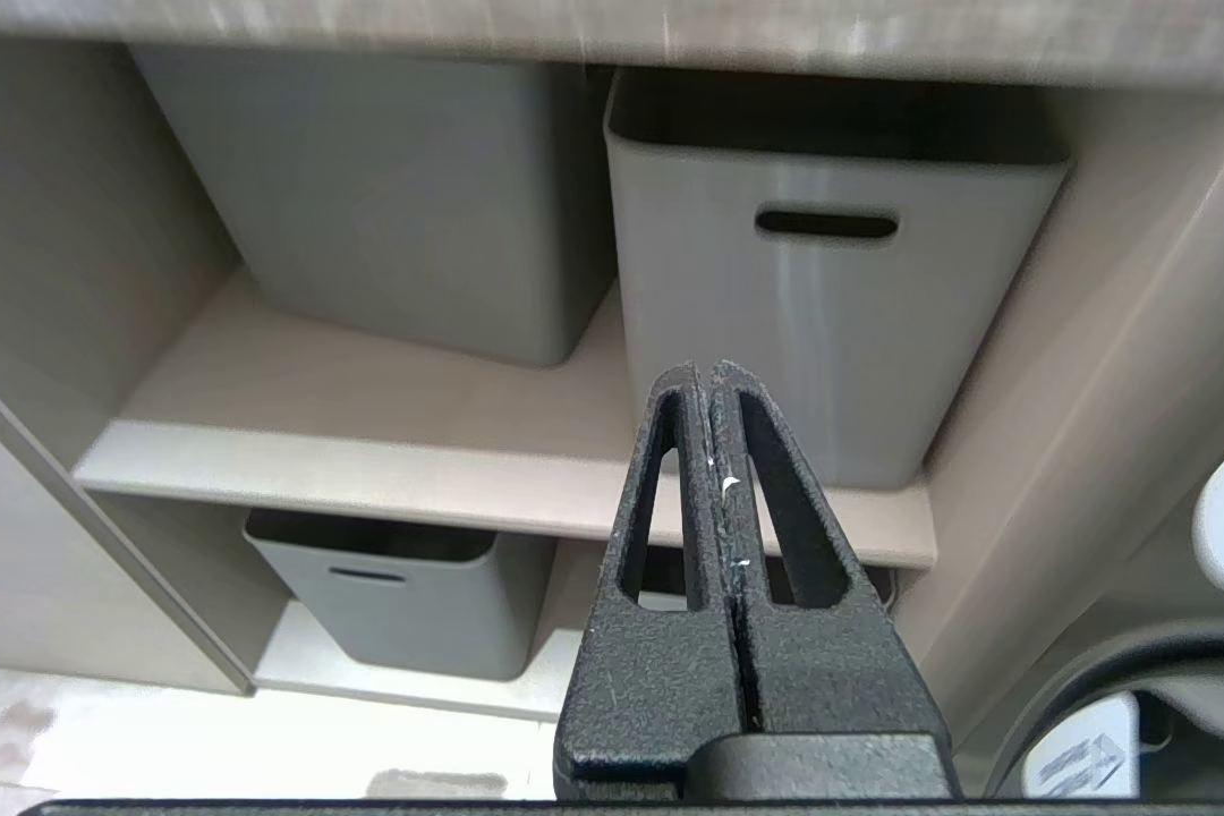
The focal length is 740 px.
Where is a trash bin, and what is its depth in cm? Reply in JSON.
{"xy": [831, 202], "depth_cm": 40.2}
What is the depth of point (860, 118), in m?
0.63
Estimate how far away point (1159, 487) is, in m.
0.40
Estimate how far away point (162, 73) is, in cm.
56.2
